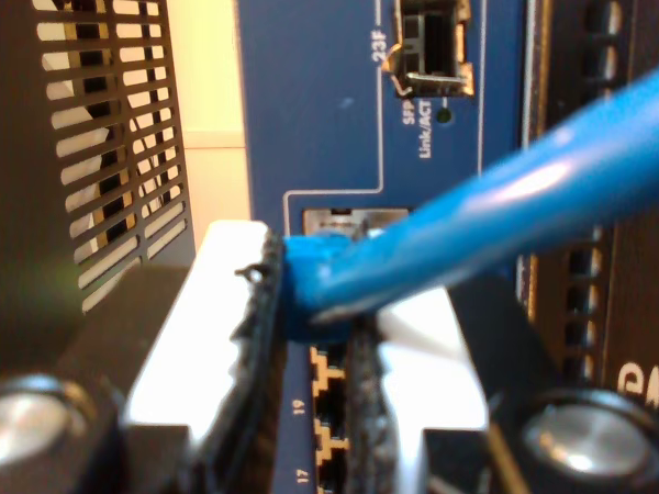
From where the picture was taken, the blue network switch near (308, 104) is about 10.5cm away.
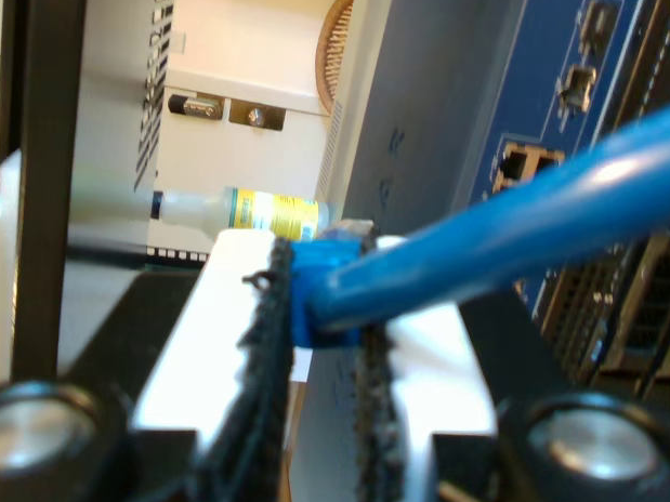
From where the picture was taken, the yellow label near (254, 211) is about 73.8cm away.
